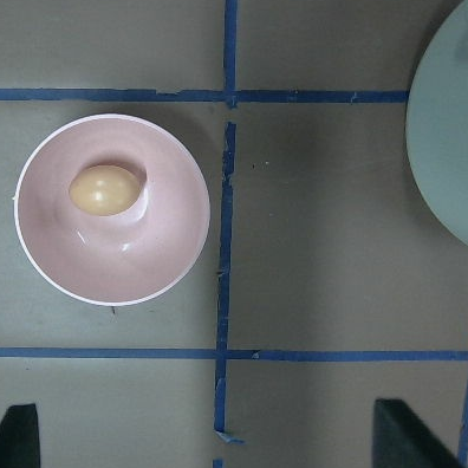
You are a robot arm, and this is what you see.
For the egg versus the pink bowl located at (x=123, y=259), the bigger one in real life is the pink bowl.
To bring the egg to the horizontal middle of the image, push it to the right.
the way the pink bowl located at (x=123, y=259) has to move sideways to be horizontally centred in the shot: right.
